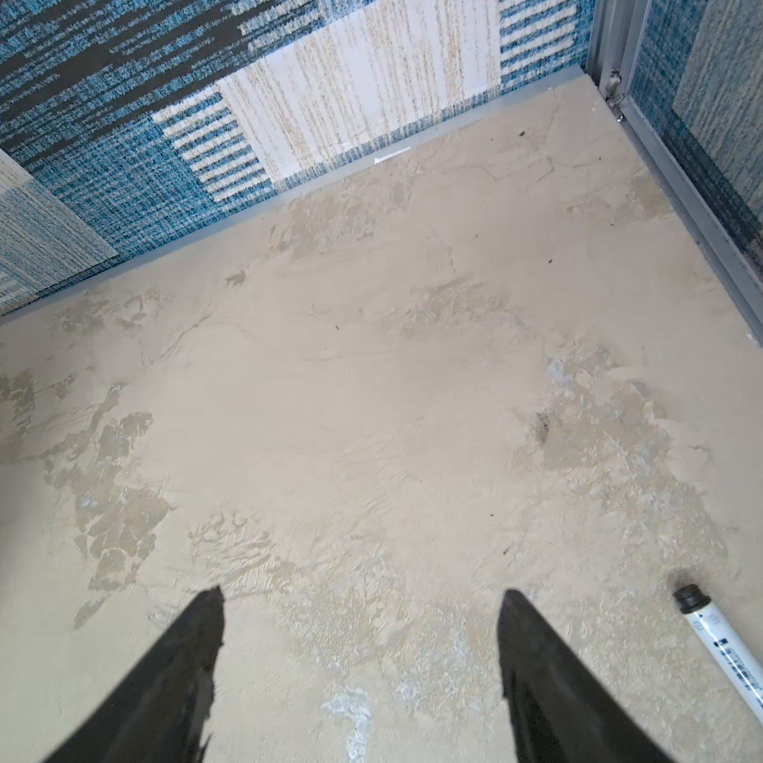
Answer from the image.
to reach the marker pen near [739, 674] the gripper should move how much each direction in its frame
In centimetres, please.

right by 19.3 cm, then down by 13.4 cm, then forward by 6.5 cm

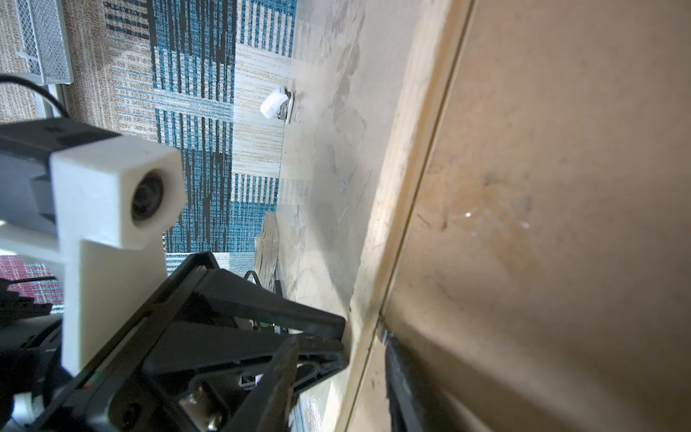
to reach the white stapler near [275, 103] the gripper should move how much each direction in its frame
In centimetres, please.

left by 10.3 cm, then up by 5.8 cm, then forward by 36.9 cm

